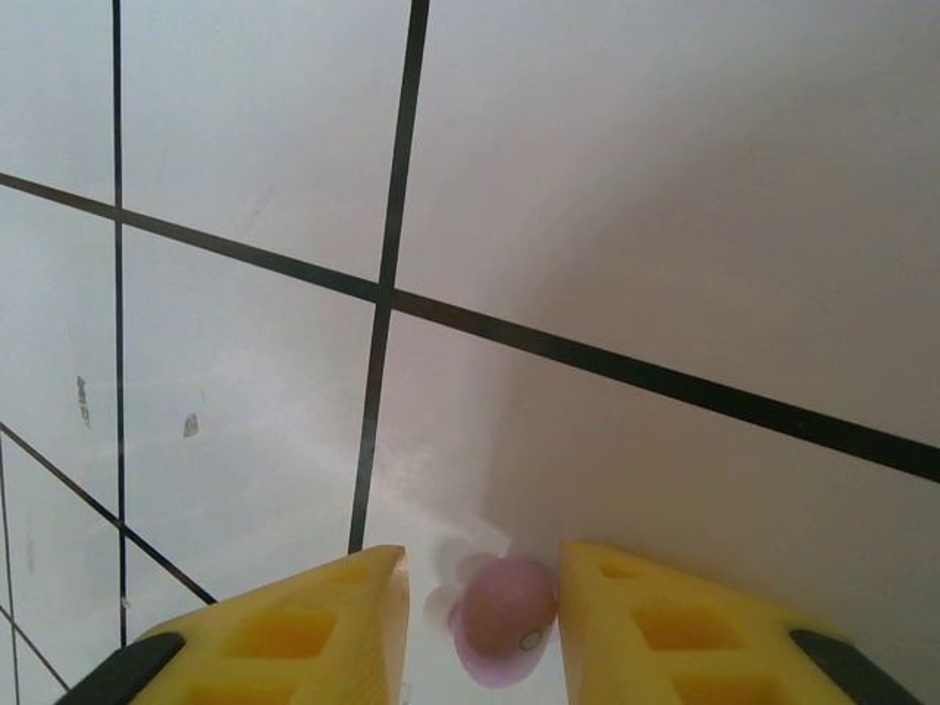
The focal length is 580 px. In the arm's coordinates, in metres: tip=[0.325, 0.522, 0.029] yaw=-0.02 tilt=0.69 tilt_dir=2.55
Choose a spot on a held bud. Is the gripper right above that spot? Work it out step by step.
Held bud: pixel (504, 617)
Going straight down, the gripper lands at: (493, 564)
Gap right in the image ≈ 0.005 m
Gap up in the image ≈ -0.006 m
Image right, in the arm's axes = (cos(yaw), sin(yaw)) = (cos(-0.02), sin(-0.02)) = (1.000, -0.020)
Image up, in the arm's axes = (-sin(yaw), cos(yaw)) = (0.020, 1.000)
Move = gap right × image right + gap up × image up = 0.005 × (1.000, -0.020) + (-0.006) × (0.020, 1.000) = (0.005, -0.006) m
Goal = tip + move = (0.325, 0.522) + (0.005, -0.006) = (0.330, 0.516) m
Length of the move = √(0.005² + (-0.006)²) = 0.008 m
Lined up (within 0.02 m)? 0.008 < 0.02, so yes
